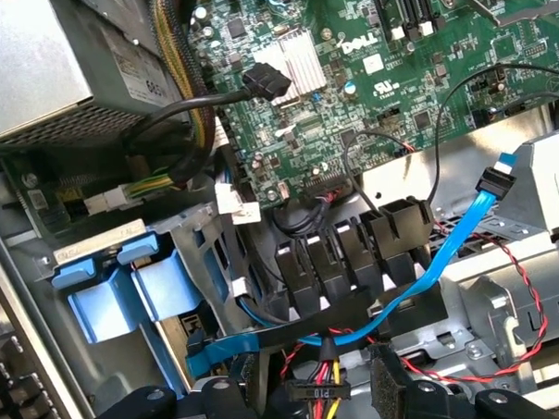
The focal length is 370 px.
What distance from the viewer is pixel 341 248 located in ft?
0.745

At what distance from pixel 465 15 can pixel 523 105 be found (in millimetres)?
82

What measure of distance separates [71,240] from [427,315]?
8.19 inches

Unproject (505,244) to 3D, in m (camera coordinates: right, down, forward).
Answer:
(0.138, 0.021, 0.218)

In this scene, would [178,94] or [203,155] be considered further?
[178,94]

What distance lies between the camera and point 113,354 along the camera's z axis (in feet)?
0.652

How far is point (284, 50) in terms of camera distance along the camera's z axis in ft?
0.886

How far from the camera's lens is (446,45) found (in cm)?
27.4

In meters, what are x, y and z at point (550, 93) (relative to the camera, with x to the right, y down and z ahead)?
(0.208, -0.089, 0.275)

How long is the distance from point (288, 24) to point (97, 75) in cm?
16.8

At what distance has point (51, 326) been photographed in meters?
0.164

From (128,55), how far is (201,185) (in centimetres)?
10.0

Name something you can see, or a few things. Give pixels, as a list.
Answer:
- blue cable (451, 252)

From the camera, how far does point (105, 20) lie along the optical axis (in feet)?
0.586

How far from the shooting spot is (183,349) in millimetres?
175

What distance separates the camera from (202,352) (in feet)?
0.512

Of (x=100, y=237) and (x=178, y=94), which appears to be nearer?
(x=100, y=237)

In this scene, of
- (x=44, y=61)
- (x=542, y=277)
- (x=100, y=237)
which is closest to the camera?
(x=44, y=61)
